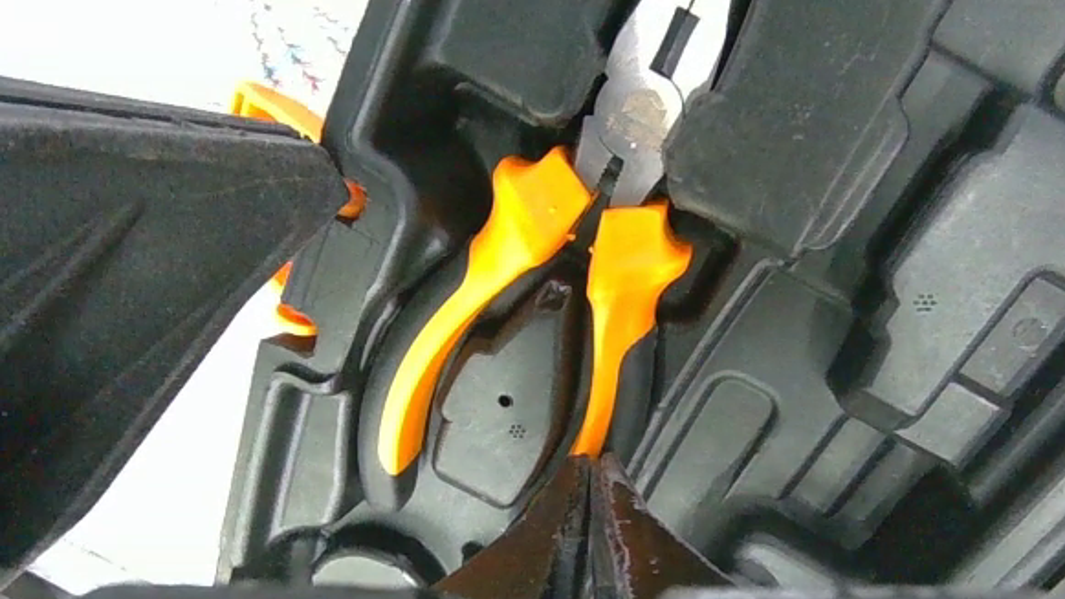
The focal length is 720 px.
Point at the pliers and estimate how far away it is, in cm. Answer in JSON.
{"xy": [666, 54], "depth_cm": 11.6}
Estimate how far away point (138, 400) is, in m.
0.110
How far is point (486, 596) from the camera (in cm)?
7.7
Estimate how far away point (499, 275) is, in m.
0.133
